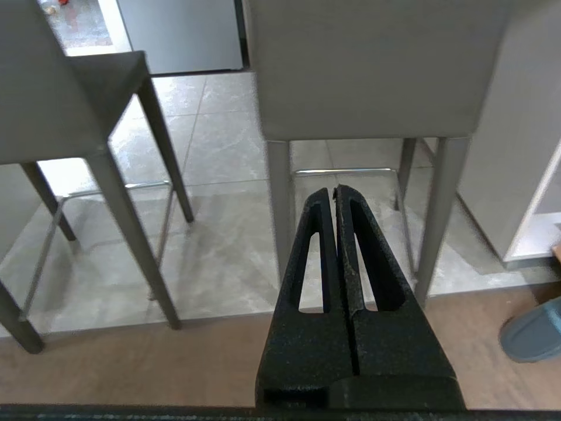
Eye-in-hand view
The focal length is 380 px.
Q1. I need to know which of the surface at column 234, row 220 and the surface at column 477, row 283 is farther from the camera.
A1. surface at column 234, row 220

Q2. Next, the distance between the surface at column 234, row 220 and the surface at column 244, row 158. Measure in metres.
A2. 0.353

Q3. Please determine how far apart the surface at column 477, row 283 and the surface at column 301, row 130 are. Measure in metres.
A3. 0.694

